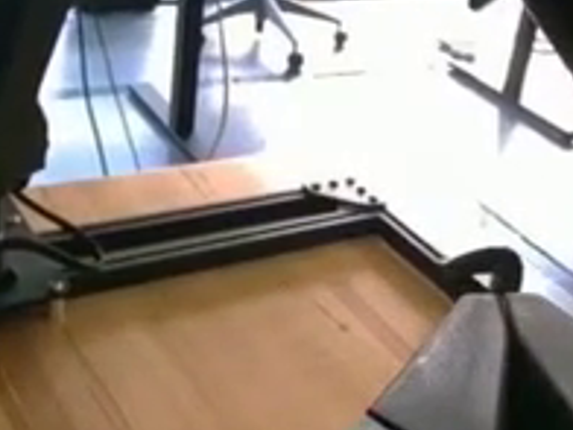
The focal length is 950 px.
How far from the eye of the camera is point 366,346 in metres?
0.759

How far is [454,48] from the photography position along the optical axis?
161.96 inches

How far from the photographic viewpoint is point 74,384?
68.8 cm

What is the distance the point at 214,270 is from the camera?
2.741 ft

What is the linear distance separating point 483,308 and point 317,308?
2.306 feet

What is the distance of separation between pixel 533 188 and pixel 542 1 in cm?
280.3

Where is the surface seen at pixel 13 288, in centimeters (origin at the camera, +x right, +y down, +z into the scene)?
(-20.0, 5.3, 74.6)

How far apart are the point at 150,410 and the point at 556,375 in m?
0.615

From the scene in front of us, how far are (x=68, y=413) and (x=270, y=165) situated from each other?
16.24 inches

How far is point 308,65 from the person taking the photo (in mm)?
3821

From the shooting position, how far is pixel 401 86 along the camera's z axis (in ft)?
12.296

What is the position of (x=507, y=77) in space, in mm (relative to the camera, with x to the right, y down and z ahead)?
(913, -566, 3796)

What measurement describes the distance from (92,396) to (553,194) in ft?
8.515

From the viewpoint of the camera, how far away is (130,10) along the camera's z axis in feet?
12.651

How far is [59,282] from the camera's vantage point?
75.9 centimetres

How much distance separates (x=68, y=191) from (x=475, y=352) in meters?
0.863

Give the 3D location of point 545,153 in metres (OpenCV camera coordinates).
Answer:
(0.944, -0.223, 3.344)

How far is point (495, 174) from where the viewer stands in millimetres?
3146
